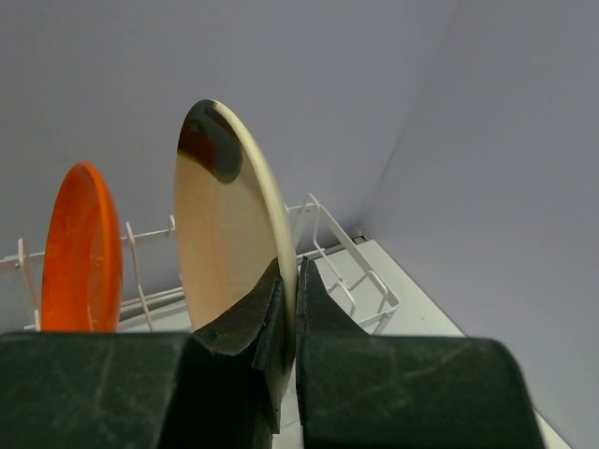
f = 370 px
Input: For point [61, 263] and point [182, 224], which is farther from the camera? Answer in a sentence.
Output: The farther one is point [61, 263].
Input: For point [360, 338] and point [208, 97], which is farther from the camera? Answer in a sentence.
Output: The farther one is point [208, 97].
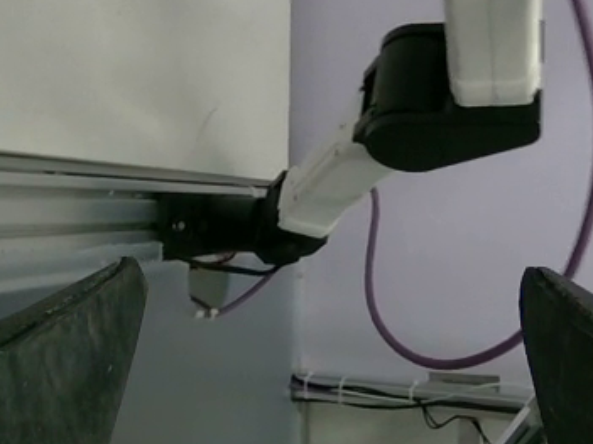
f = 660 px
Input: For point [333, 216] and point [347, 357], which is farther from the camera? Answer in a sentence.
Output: The farther one is point [347, 357].
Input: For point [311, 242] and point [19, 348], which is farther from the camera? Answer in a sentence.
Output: The farther one is point [311, 242].
